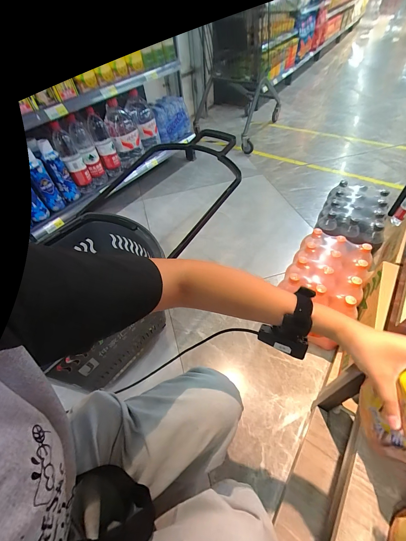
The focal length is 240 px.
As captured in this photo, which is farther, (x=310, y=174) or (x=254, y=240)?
(x=310, y=174)

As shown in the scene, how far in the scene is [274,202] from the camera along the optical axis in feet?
4.87

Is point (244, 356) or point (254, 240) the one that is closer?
point (244, 356)

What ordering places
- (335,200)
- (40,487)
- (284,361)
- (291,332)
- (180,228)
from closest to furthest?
(40,487) < (291,332) < (284,361) < (335,200) < (180,228)

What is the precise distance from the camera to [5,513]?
0.17m

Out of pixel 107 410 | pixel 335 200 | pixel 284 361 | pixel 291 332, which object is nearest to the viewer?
pixel 291 332

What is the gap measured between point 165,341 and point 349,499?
0.68 metres

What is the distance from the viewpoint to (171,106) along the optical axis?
1.68m

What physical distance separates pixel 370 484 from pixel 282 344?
8.11 inches

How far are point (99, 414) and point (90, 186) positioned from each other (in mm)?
1202

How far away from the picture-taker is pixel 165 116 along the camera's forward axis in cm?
160.9

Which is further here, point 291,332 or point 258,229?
point 258,229

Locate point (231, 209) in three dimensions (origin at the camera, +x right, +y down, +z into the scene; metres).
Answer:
(0.170, -0.364, 1.451)

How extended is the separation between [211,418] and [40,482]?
249mm

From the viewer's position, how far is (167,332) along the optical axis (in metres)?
0.92

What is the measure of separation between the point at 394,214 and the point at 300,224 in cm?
42.4

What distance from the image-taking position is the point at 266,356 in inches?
33.61

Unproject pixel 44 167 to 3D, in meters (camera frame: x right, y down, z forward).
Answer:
(-0.715, -0.465, 1.105)

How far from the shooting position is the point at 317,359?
82.9cm

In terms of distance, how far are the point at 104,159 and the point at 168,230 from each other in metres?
0.51

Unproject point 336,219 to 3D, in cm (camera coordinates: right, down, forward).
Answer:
(52.9, -20.1, 97.0)

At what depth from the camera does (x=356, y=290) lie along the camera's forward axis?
29.19 inches

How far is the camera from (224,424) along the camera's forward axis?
0.39 m
